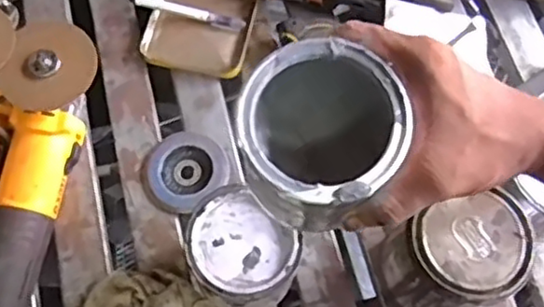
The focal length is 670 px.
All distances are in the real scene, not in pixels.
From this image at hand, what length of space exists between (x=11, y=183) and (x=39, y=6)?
0.806ft

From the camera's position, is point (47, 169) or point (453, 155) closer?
point (453, 155)

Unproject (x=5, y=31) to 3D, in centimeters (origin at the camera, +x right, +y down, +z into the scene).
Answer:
(-26.7, -12.2, 66.2)

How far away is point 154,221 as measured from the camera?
2.259 feet

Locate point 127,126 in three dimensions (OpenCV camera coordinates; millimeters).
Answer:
(-158, -30, 730)

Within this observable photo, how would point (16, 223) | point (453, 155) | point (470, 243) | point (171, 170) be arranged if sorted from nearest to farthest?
point (453, 155), point (470, 243), point (16, 223), point (171, 170)

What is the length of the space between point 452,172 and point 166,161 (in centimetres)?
38.0

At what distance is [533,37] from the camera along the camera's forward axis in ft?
2.563

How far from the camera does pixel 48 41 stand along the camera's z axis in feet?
2.119

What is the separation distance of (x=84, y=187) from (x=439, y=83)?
0.430 meters

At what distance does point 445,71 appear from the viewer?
400 millimetres

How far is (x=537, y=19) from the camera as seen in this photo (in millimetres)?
790

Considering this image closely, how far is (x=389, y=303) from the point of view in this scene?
2.163ft

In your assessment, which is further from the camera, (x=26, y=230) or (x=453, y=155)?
(x=26, y=230)

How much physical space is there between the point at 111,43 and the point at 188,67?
9.4 cm

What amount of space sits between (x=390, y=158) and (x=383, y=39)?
75mm

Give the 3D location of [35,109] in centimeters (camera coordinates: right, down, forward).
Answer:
(-23.1, -4.3, 64.9)

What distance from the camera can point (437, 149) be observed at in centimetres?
40.0

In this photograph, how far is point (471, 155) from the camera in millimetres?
398

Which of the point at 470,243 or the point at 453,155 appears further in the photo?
the point at 470,243

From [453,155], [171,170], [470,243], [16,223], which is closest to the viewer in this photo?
[453,155]

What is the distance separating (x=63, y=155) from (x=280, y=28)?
0.272 m

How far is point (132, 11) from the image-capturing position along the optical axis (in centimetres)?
77.5
